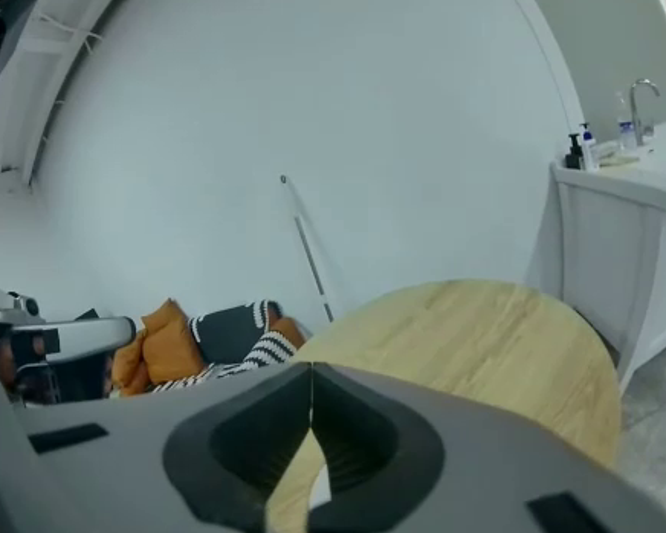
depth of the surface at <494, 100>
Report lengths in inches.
Roughly 24.3 in.
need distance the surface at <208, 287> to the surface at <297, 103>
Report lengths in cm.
Approximately 102.8 cm.
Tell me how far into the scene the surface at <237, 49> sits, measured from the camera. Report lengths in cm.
I'd say 67.3 cm.
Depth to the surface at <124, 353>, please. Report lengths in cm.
That's 111.5 cm.
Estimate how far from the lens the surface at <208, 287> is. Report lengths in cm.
It's roughly 118.0 cm from the lens.
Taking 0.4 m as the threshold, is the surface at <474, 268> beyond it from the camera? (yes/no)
Yes.
